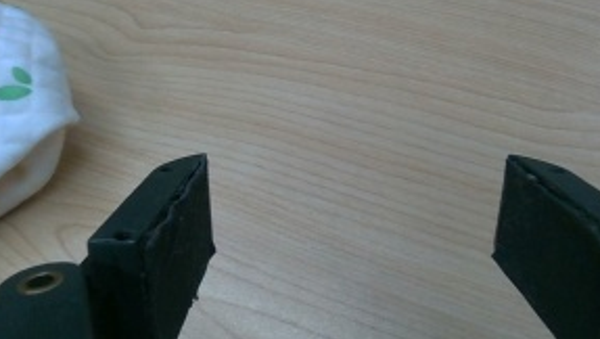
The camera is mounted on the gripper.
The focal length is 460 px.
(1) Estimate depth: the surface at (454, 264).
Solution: 5.8 in
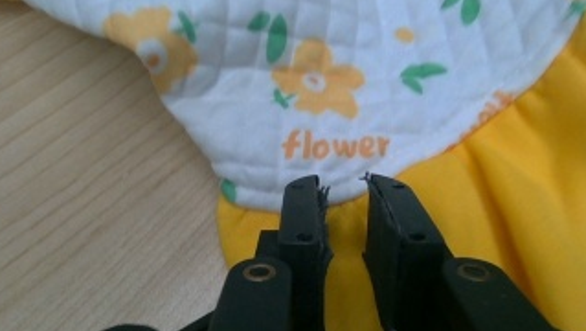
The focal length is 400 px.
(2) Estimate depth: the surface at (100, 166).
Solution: 5.0 in
